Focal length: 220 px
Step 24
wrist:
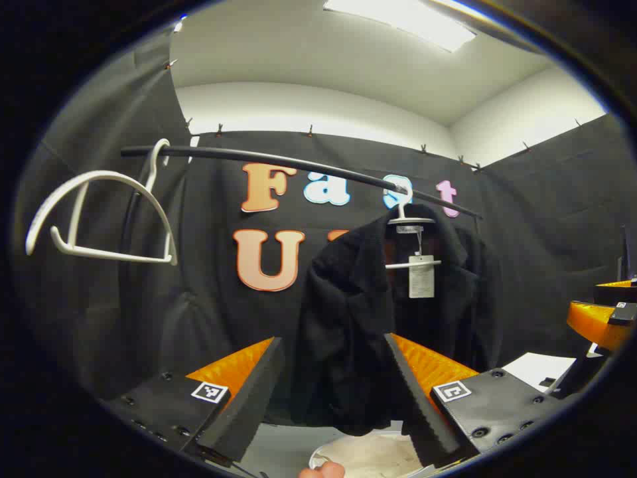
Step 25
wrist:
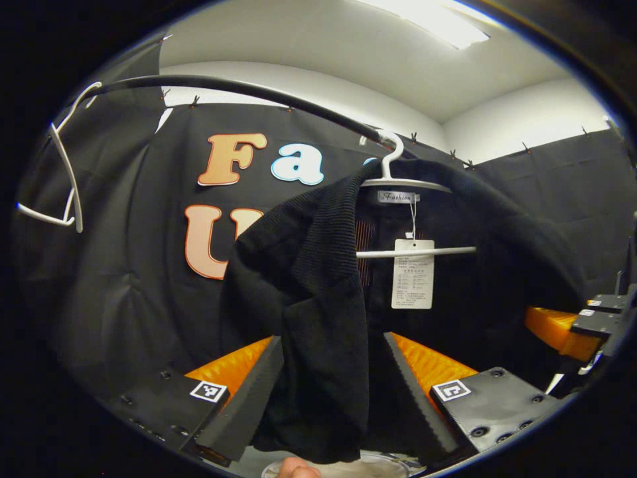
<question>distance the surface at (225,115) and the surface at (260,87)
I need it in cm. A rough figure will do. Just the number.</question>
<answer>95</answer>
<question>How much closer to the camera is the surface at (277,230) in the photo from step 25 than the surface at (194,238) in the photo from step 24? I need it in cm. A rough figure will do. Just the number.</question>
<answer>66</answer>
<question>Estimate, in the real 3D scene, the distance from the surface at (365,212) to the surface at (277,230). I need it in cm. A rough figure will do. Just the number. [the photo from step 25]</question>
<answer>11</answer>
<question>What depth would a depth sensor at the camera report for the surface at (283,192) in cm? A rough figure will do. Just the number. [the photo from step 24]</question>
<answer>100</answer>
